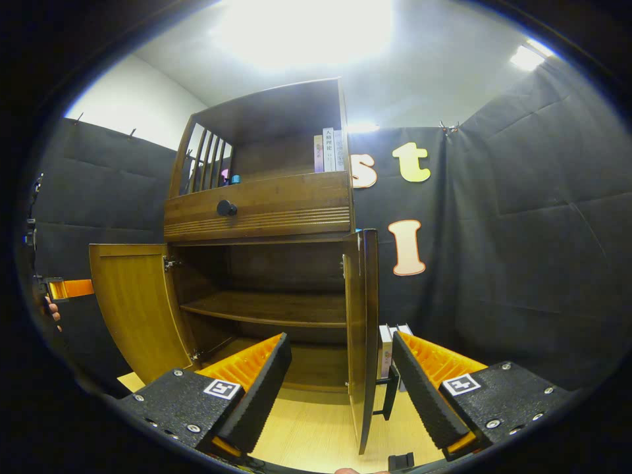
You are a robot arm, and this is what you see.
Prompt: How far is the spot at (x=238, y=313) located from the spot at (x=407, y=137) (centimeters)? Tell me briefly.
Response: The actual distance between the spot at (x=238, y=313) and the spot at (x=407, y=137) is close to 132.0cm.

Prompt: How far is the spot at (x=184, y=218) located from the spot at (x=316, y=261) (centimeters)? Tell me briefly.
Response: The actual distance between the spot at (x=184, y=218) and the spot at (x=316, y=261) is close to 47.2cm.

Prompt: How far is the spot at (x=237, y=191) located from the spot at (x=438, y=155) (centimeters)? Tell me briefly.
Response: The actual distance between the spot at (x=237, y=191) and the spot at (x=438, y=155) is close to 110.1cm.

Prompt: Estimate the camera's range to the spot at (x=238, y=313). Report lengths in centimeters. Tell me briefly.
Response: Along the camera's viewing axis, the spot at (x=238, y=313) is 49.7cm out.

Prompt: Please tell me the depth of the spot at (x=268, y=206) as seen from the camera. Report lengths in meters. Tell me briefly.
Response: From the lens, the spot at (x=268, y=206) is about 0.447m away.

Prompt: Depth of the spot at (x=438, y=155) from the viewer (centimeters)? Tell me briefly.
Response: From the lens, the spot at (x=438, y=155) is about 98.1cm away.

